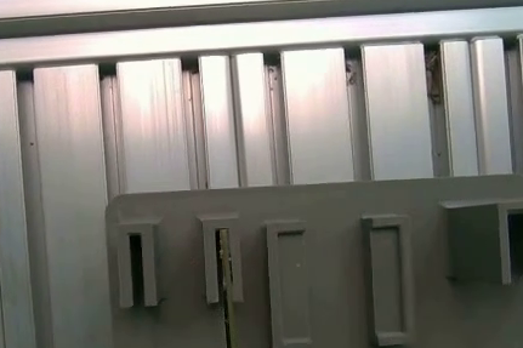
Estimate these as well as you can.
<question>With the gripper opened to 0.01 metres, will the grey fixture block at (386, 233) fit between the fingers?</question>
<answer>no</answer>
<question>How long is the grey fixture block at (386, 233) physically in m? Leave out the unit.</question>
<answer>0.057</answer>
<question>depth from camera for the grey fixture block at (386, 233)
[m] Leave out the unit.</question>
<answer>0.216</answer>
